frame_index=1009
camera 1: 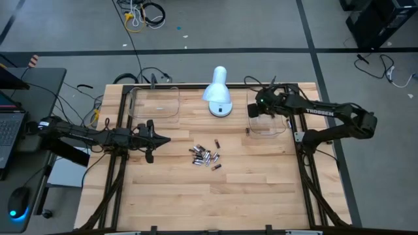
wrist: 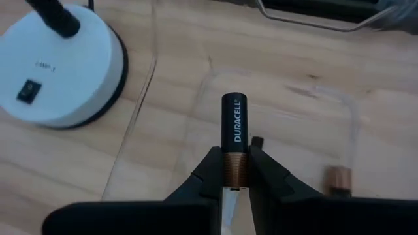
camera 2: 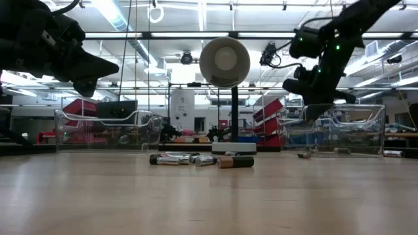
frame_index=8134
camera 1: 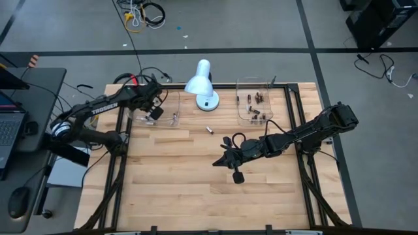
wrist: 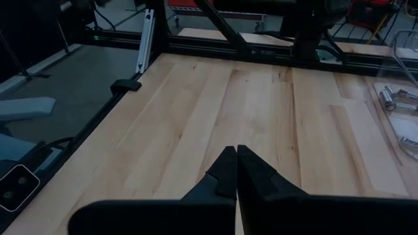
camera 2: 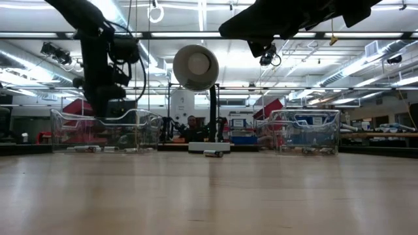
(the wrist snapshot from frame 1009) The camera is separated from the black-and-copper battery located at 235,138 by 10 cm.
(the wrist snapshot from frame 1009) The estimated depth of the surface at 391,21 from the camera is 19 cm.
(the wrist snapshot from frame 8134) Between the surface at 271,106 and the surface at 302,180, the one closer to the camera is the surface at 302,180.
